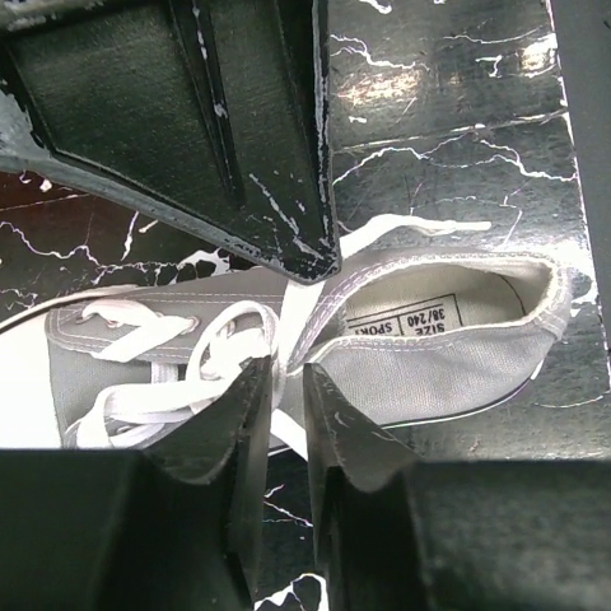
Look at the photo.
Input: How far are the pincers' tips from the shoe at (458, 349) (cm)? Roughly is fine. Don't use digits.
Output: six centimetres
